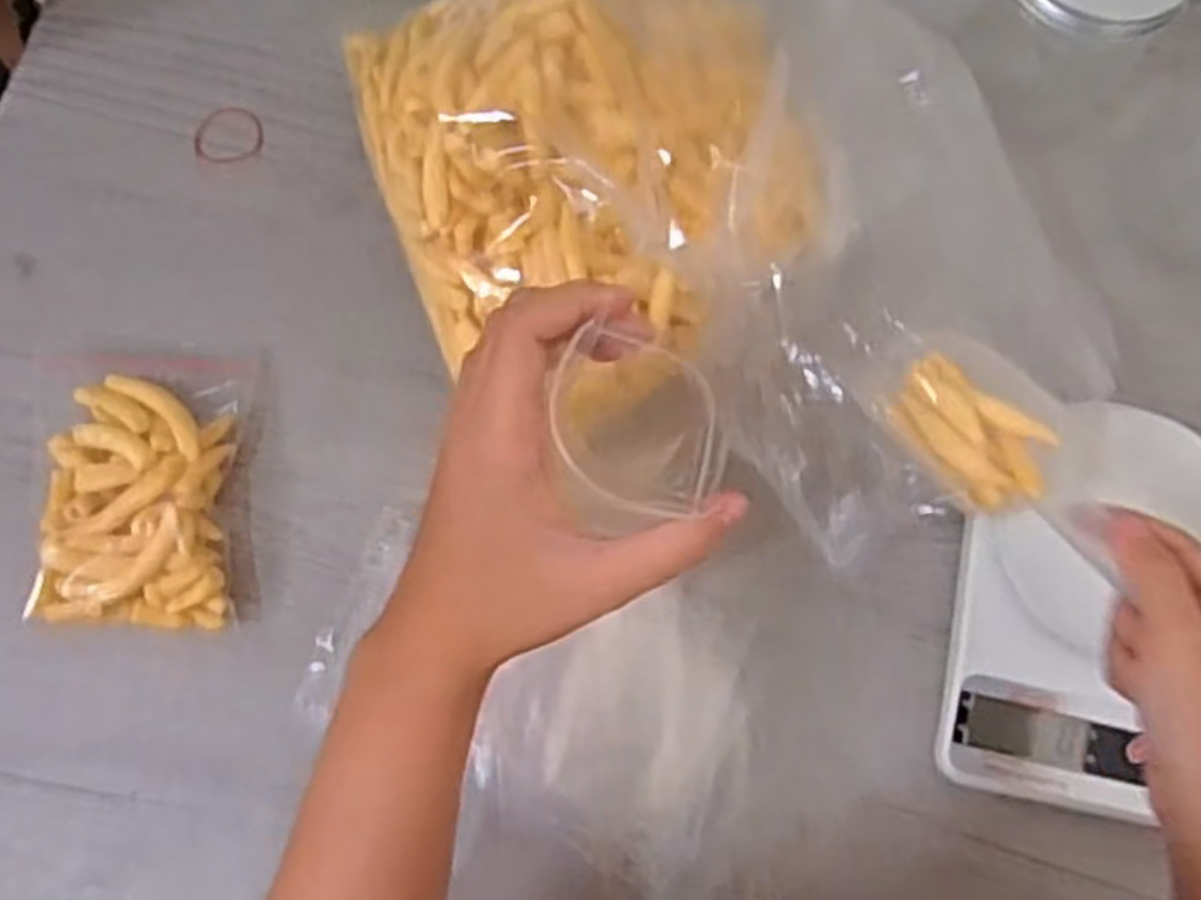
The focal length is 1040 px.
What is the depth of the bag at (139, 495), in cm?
46.6
